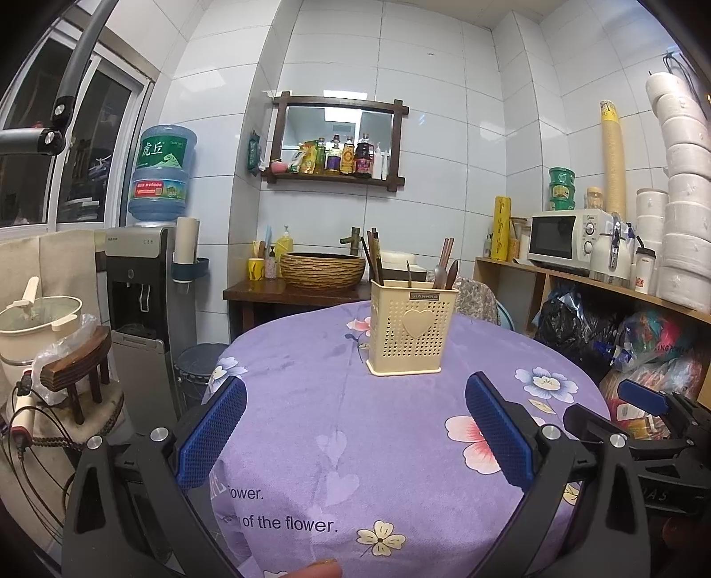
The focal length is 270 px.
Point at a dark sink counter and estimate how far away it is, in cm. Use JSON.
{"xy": [267, 294], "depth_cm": 103.2}
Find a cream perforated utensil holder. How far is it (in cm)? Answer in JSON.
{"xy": [412, 328], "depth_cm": 43.9}
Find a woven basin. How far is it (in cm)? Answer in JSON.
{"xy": [322, 269], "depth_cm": 105.6}
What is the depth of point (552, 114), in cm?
100.4
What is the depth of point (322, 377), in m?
0.424
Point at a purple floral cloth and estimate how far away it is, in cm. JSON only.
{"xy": [356, 445], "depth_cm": 27.8}
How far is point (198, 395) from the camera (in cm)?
82.6
